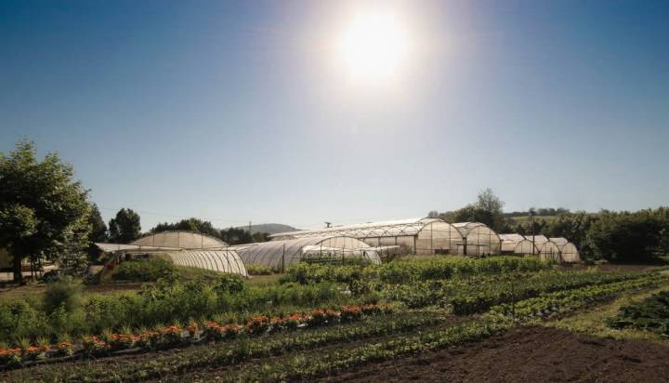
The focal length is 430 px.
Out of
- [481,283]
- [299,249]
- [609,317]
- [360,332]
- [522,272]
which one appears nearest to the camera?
[360,332]

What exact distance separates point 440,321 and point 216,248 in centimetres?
2042

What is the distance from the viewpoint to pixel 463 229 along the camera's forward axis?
36.0 meters

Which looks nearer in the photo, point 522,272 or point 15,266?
point 15,266

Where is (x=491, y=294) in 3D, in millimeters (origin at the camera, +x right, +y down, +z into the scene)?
(5090, 3338, 13875)

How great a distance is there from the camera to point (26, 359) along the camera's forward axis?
7.91m

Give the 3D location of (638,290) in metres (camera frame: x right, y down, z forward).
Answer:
(12.91, 4.20, 18.11)

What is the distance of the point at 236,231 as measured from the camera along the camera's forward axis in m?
75.2

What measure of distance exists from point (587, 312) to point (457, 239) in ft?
68.8

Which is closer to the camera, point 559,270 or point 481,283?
point 481,283

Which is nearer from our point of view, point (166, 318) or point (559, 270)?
point (166, 318)

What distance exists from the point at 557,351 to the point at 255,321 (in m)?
6.36

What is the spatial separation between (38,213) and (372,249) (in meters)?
18.7

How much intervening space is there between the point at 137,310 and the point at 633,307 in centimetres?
1300

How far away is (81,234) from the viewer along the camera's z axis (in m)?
20.7

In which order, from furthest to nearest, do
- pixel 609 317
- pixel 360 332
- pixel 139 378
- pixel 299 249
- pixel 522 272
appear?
pixel 299 249
pixel 522 272
pixel 609 317
pixel 360 332
pixel 139 378

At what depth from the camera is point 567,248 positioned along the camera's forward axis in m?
41.5

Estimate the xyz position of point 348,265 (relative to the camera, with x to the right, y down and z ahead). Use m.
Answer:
(0.84, 4.32, 24.95)

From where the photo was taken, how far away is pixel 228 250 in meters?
25.6

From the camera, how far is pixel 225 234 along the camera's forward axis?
244ft

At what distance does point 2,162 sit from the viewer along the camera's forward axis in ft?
61.2

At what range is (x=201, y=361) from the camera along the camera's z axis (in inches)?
292

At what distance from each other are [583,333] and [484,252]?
26.4 meters
